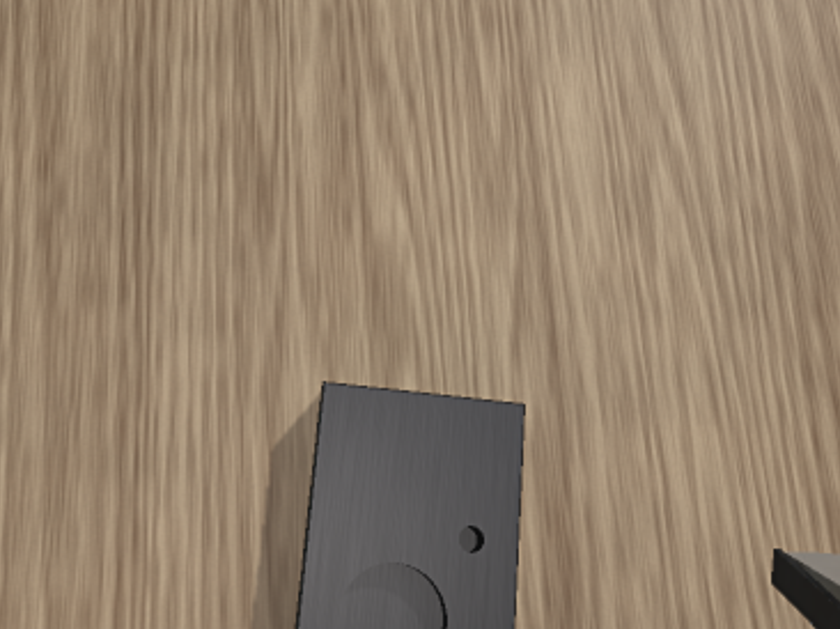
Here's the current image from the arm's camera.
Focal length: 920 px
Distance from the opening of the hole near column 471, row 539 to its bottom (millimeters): 7
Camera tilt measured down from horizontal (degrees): 74
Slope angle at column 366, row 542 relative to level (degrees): 0
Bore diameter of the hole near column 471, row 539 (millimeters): 5
